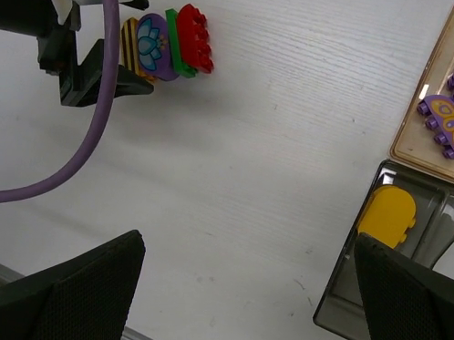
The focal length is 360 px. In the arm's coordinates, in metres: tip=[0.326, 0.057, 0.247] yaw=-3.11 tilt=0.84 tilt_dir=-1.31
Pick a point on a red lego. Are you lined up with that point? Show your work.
Red lego: at (192, 34)
Spot straight below the gripper: (312, 199)
Gap right in the picture ≈ -0.120 m
Gap up in the picture ≈ 0.169 m
Picture right, in the arm's axes = (cos(yaw), sin(yaw)) = (cos(-3.11), sin(-3.11)) = (-1.000, -0.032)
Picture up, in the arm's axes = (-sin(yaw), cos(yaw)) = (0.032, -1.000)
Move = gap right × picture right + gap up × picture up = -0.120 × (-1.000, -0.032) + 0.169 × (0.032, -1.000) = (0.125, -0.165) m
Goal = tip + move = (0.326, 0.057) + (0.125, -0.165) = (0.451, -0.108) m
Distance to move = √(0.125² + (-0.165)²) = 0.207 m
Lined up (within 0.02 m)? 0.207 ≥ 0.02, so no
